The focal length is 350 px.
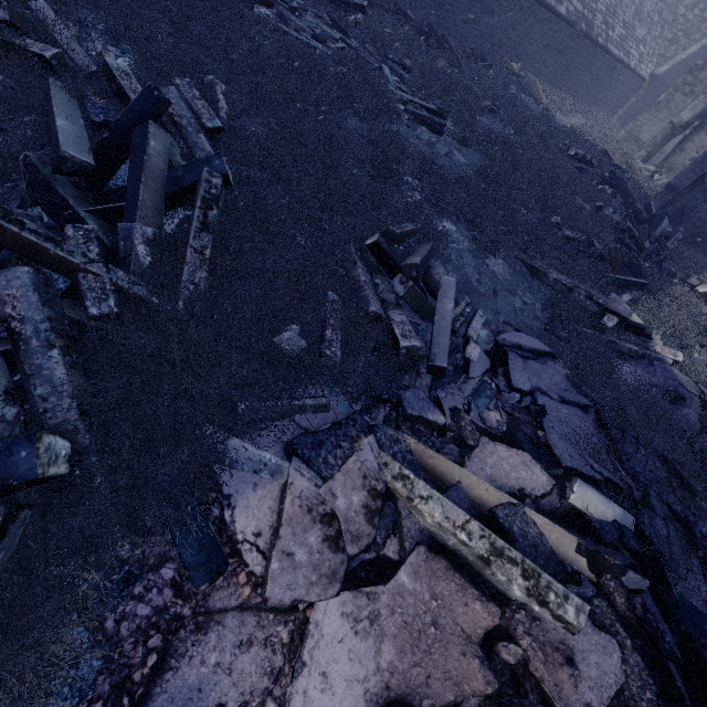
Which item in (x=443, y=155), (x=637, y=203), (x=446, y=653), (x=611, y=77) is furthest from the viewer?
(x=611, y=77)

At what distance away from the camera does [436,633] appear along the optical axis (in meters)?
2.09

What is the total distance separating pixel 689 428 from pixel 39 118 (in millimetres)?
7972

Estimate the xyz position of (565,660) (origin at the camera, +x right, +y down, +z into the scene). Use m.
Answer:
(1.22, 1.78, 2.05)

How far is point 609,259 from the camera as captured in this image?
759 cm

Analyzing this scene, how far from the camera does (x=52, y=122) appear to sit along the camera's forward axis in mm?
2971

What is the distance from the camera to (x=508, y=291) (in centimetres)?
538

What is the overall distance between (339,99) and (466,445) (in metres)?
6.14

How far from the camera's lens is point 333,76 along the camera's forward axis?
688 centimetres

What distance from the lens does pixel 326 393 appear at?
9.56ft

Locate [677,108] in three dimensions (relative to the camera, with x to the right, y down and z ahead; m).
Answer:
(16.15, -12.19, 17.61)

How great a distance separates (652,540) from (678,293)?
23.7 feet

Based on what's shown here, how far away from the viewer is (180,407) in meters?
2.24

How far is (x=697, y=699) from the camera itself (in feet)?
7.16

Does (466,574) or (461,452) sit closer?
(466,574)

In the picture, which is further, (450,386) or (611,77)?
(611,77)

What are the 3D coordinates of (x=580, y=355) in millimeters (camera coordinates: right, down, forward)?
(2887, 21, 4496)

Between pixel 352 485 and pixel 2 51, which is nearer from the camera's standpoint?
pixel 352 485

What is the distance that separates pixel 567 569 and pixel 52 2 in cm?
830

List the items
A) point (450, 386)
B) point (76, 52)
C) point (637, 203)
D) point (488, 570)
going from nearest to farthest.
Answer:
point (488, 570)
point (450, 386)
point (76, 52)
point (637, 203)

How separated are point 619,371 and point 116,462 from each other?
18.5 ft

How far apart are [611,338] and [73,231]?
21.5 ft

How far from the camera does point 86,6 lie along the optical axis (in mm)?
4621
